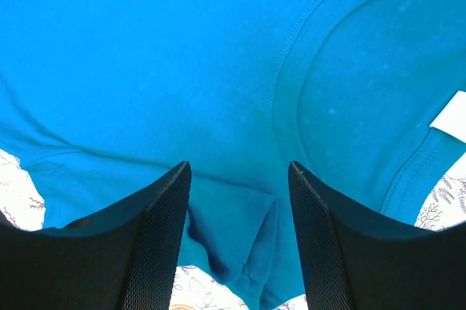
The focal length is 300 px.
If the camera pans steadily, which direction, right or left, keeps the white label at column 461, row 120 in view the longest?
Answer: right
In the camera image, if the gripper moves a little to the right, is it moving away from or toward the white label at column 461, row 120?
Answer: toward
